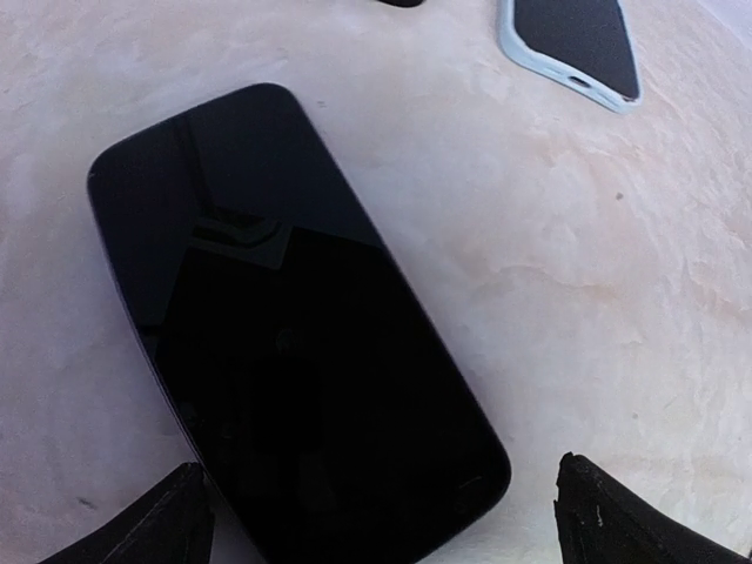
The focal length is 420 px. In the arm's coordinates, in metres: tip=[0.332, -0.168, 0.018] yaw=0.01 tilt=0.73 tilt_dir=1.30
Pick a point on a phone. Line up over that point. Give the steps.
Phone: pixel (330, 414)
Going straight down, the gripper lands at: (381, 486)
Error right in the picture ≈ -0.013 m
Error up in the picture ≈ 0.019 m
Picture right, in the arm's axes = (cos(yaw), sin(yaw)) = (cos(0.01), sin(0.01)) = (1.000, 0.010)
Picture up, in the arm's axes = (-sin(yaw), cos(yaw)) = (-0.010, 1.000)
Move = error right × picture right + error up × picture up = -0.013 × (1.000, 0.010) + 0.019 × (-0.010, 1.000) = (-0.013, 0.019) m
New position = tip + move = (0.332, -0.168) + (-0.013, 0.019) = (0.319, -0.149) m
Length of the move = √((-0.013)² + 0.019²) = 0.023 m
Lined up already (within 0.02 m)? 0.023 ≥ 0.02, so no
